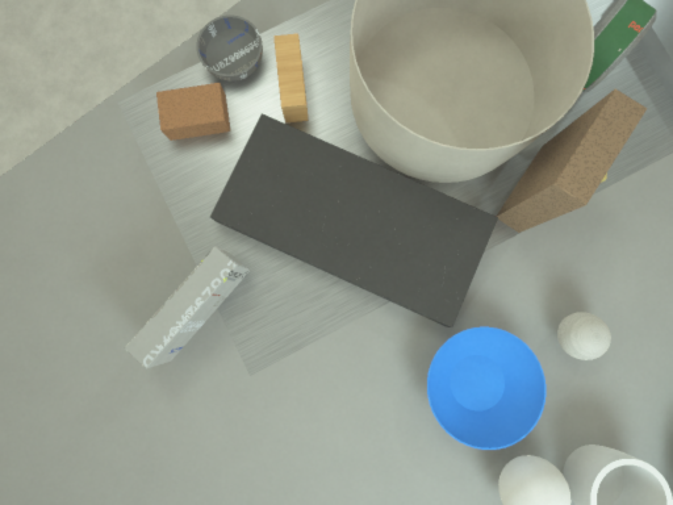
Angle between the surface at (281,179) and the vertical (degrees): 90 deg
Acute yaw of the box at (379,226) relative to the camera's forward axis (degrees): 68 deg
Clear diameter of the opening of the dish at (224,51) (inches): 2.4 in
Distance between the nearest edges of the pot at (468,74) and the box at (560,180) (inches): 0.6 in
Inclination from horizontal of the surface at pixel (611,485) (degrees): 0 deg
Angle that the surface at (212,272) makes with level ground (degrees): 0 deg
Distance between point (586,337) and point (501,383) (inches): 3.4 in
